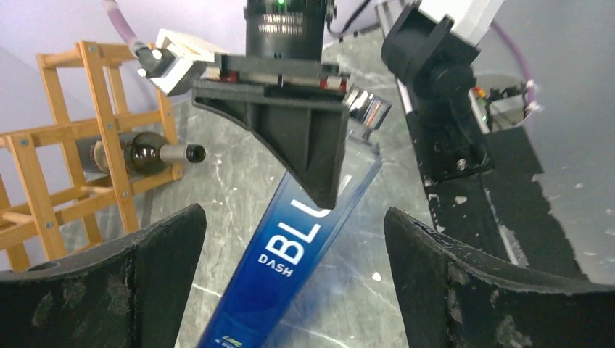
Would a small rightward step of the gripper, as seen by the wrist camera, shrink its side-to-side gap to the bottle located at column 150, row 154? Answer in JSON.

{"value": "no"}

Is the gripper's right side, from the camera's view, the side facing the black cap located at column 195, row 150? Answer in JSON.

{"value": "no"}

